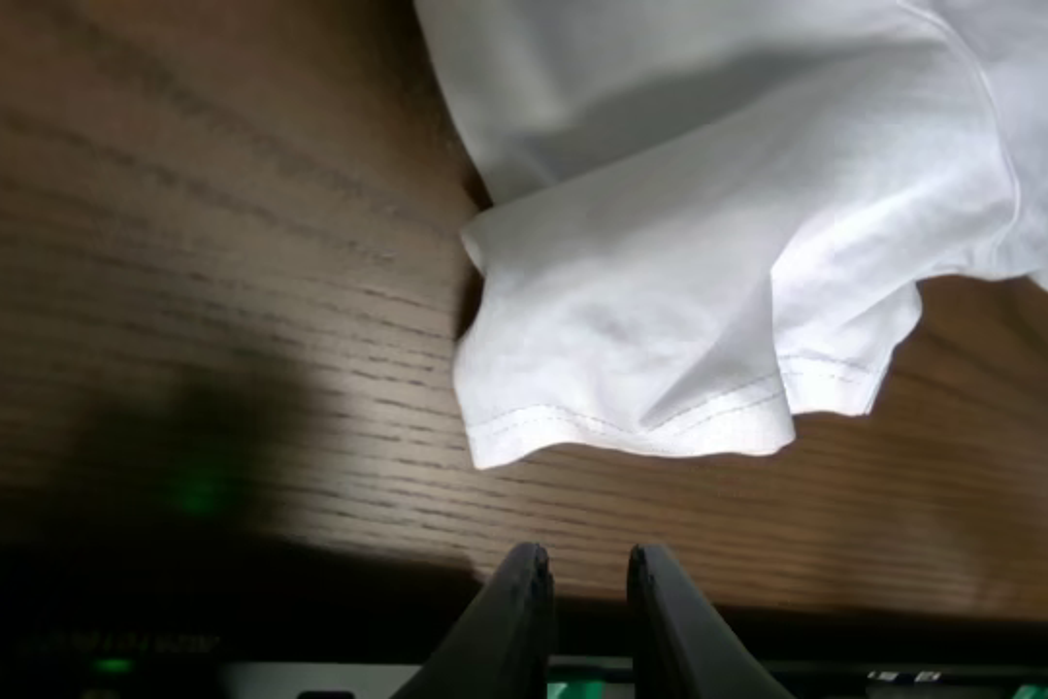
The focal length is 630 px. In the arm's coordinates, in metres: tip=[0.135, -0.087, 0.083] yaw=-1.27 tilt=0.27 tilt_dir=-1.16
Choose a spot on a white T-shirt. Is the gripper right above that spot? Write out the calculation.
White T-shirt: at (755, 158)
Going straight down, the gripper lands at: (510, 363)
Error right in the image ≈ 0.068 m
Error up in the image ≈ 0.048 m
Image right, in the arm's axes = (cos(yaw), sin(yaw)) = (cos(-1.27), sin(-1.27)) = (0.296, -0.955)
Image up, in the arm's axes = (-sin(yaw), cos(yaw)) = (0.955, 0.296)
Move = error right × image right + error up × image up = 0.068 × (0.296, -0.955) + 0.048 × (0.955, 0.296) = (0.066, -0.051) m
Goal = tip + move = (0.135, -0.087) + (0.066, -0.051) = (0.201, -0.138) m
Distance to move = √(0.066² + (-0.051)²) = 0.083 m
Lined up (within 0.02 m)? 0.083 ≥ 0.02, so no
